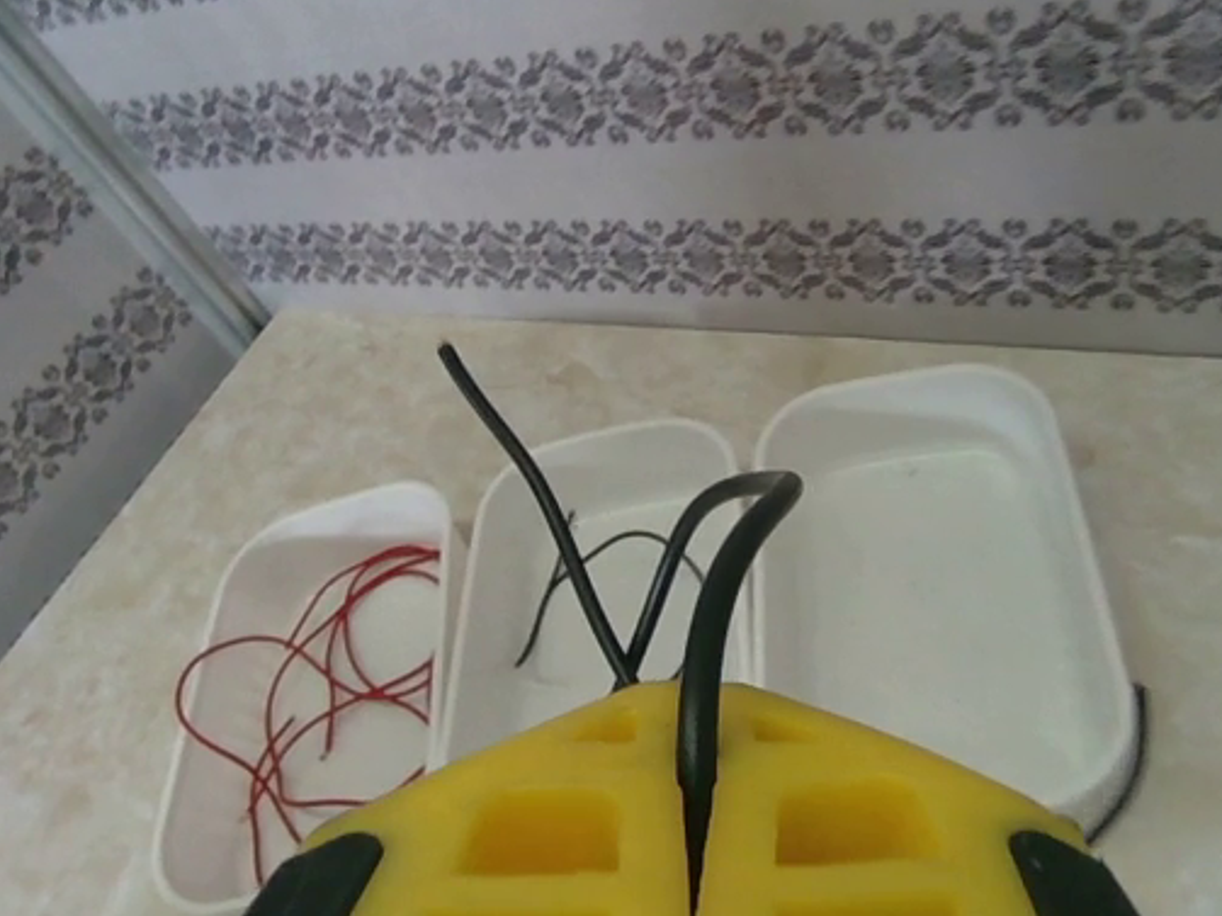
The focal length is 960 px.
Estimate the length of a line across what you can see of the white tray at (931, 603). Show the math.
True size ≈ 16.3 cm
Opposite edges: (758, 610), (1104, 591)
Apparent size = √((1104 - 758)² + (610 - 591)²) = 347 px
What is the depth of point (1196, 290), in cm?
54.5
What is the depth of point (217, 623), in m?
0.588
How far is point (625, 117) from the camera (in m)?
0.599
